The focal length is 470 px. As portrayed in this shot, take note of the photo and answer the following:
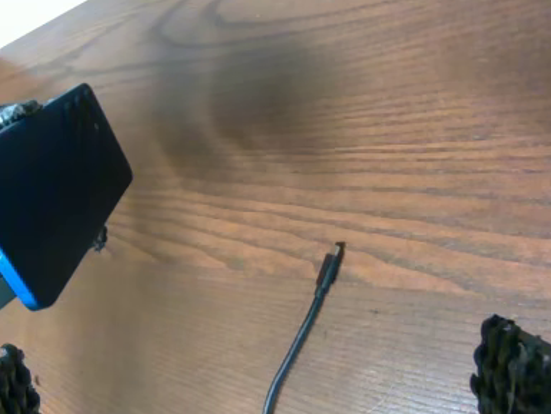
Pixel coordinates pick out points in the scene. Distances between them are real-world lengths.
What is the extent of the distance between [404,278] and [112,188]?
187 millimetres

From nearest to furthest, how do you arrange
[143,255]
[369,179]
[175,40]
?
[369,179]
[143,255]
[175,40]

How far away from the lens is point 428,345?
273 mm

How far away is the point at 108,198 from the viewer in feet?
0.891

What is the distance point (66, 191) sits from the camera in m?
0.234

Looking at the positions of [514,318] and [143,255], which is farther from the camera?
[143,255]

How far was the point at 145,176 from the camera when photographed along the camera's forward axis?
1.525 ft

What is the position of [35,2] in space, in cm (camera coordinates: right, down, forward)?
(-35.2, -30.0, 65.3)

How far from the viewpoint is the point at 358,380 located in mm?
292

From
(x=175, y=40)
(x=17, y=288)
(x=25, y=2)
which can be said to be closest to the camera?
(x=17, y=288)

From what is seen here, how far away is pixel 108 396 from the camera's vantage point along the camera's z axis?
42.5 cm

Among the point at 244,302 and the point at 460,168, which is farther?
the point at 244,302

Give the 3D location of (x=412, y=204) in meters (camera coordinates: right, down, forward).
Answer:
(0.085, -0.002, 0.298)

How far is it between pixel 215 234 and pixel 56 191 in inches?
6.99

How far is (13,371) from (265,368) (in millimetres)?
268

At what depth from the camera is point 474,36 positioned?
0.299m

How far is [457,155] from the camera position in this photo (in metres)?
0.289

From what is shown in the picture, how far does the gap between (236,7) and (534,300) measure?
34.8 centimetres

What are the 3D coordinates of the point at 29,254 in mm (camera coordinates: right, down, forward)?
(-110, 21, 198)

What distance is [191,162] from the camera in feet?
1.402

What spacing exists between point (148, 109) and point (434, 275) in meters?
0.340

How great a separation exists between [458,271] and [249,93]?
226 millimetres
